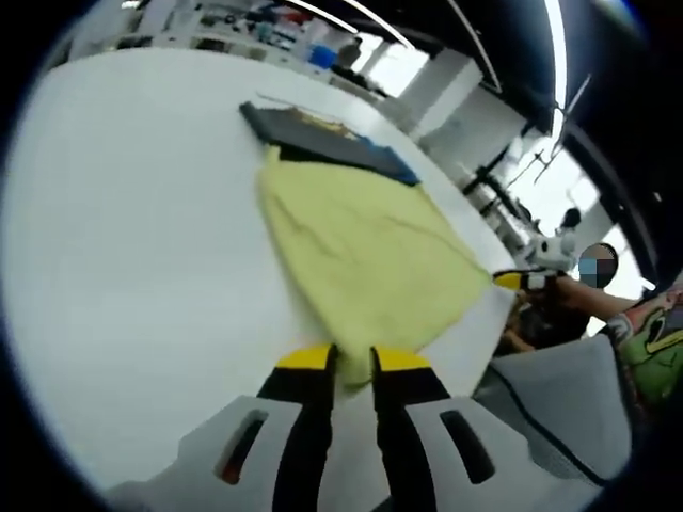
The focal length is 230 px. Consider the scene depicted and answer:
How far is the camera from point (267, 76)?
0.502 metres

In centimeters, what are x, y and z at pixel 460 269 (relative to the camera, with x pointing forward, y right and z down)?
(31.3, 16.6, 2.9)

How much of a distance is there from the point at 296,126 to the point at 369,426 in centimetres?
36.5

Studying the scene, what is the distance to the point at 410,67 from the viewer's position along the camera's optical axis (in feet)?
12.402

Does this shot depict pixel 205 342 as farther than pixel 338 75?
No

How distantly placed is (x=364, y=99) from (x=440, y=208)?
8.377 feet

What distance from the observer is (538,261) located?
1.069 ft

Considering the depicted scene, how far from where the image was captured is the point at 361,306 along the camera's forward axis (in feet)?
0.544

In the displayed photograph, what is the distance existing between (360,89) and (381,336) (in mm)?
2815

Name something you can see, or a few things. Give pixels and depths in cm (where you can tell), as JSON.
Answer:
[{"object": "yellow garment", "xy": [362, 245], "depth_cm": 21.1}, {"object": "white table", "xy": [128, 245]}, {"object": "dark flat template", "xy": [320, 133], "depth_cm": 33.2}]

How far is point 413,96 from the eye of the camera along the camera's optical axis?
3.510 meters

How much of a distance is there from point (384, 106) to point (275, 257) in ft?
9.188

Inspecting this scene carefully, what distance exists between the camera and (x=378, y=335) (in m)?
0.157

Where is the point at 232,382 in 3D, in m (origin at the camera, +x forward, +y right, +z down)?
(0.088, -0.059, 0.066)

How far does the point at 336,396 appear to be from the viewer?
11.5cm

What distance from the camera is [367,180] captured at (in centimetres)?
31.3

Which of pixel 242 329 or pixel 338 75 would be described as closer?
pixel 242 329

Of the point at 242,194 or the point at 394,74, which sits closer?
the point at 242,194
